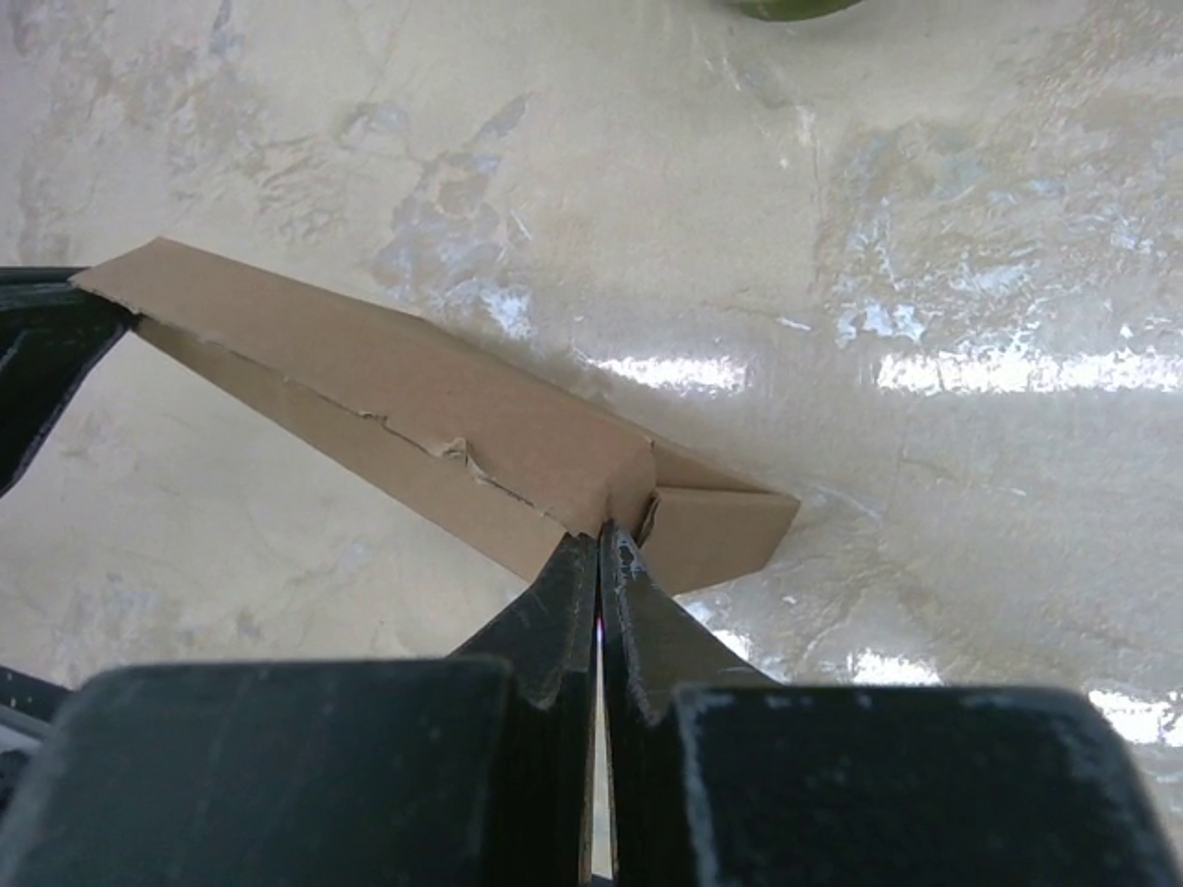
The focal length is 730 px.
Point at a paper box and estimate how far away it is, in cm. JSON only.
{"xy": [507, 461], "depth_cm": 16.0}
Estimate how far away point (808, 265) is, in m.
0.268
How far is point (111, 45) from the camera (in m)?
0.496
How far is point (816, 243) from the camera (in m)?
0.266
